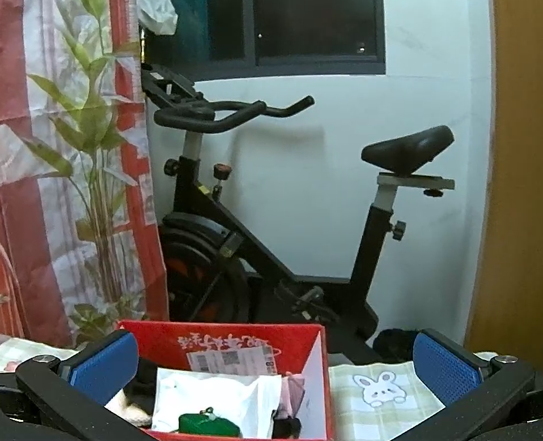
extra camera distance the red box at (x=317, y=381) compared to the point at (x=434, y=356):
38 cm
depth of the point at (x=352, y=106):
132 cm
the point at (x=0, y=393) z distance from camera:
7 cm
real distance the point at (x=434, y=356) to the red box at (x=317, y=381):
41 cm
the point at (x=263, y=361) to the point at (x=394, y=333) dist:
99 cm
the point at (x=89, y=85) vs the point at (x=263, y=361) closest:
The point at (x=263, y=361)
